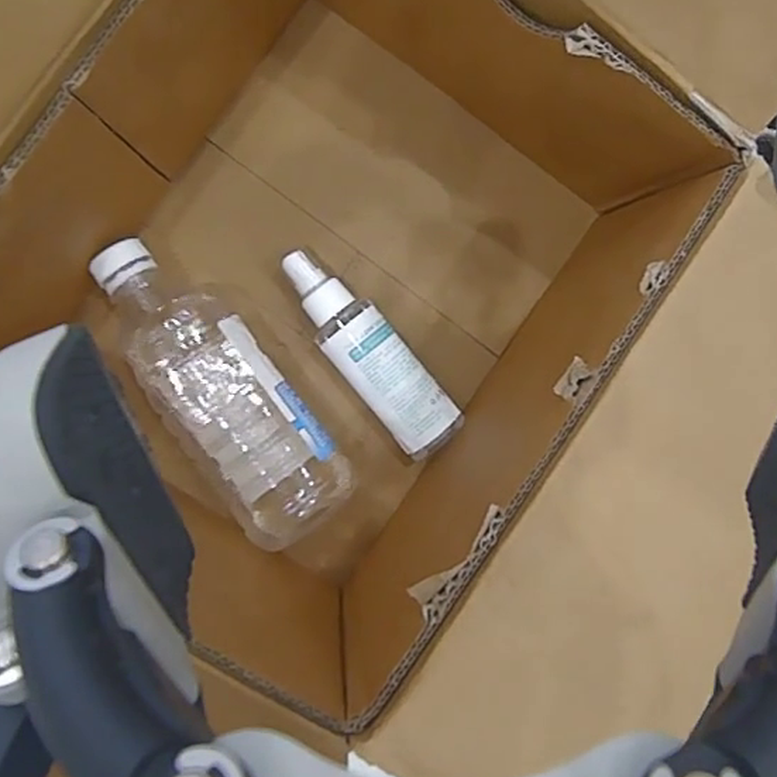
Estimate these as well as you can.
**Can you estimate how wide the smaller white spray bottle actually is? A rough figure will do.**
The real-world width of the smaller white spray bottle is close to 4 cm.

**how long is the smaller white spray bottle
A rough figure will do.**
In the real world, the longest dimension of the smaller white spray bottle is about 14 cm.

